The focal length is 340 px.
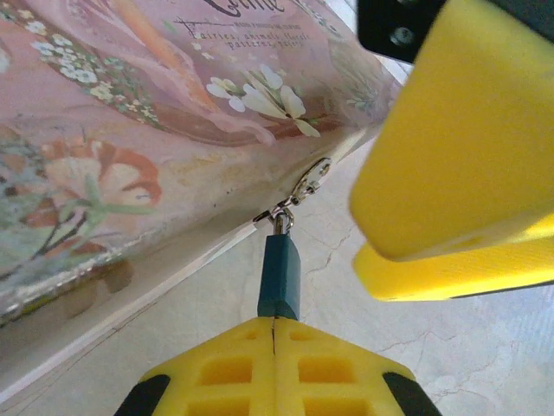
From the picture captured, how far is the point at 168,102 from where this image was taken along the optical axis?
0.076 m

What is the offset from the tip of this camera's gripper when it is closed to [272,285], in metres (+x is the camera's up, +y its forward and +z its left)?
(0.013, 0.004, 0.001)

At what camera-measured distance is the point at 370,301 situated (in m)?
0.210

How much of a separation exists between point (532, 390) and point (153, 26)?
1.117 feet

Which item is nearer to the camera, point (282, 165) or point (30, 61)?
point (30, 61)

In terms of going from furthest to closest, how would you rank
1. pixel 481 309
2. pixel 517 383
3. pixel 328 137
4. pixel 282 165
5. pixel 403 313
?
1. pixel 481 309
2. pixel 517 383
3. pixel 403 313
4. pixel 328 137
5. pixel 282 165

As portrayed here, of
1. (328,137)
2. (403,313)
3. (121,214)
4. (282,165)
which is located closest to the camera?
(121,214)

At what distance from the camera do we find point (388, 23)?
0.440 feet

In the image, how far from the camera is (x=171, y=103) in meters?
0.077

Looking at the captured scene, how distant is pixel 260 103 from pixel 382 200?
0.178ft

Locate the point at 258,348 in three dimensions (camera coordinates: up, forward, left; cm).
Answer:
(-3.0, 7.3, 0.3)

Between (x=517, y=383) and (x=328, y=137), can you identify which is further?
(x=517, y=383)

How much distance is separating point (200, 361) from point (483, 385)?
0.786 feet

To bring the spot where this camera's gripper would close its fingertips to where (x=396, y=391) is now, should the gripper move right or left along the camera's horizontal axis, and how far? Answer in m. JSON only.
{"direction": "right", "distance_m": 0.021}

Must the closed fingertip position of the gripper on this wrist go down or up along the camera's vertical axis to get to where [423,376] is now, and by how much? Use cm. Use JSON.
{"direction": "down", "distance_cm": 6.4}

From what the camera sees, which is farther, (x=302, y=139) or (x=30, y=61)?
(x=302, y=139)

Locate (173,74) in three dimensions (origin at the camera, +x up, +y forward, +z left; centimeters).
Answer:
(3.3, 8.3, 2.4)

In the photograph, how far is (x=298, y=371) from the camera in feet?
0.215

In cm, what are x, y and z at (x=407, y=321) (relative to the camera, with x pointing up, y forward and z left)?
(-7.2, 21.9, -8.7)

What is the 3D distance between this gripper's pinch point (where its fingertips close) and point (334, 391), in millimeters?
35

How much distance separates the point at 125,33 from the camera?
8.1 cm

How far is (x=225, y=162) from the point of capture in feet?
0.248

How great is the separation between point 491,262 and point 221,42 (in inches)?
4.03

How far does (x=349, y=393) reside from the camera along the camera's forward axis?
0.059 meters

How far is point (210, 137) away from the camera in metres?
0.077

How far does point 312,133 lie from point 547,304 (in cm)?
41.1

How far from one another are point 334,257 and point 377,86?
10.4cm
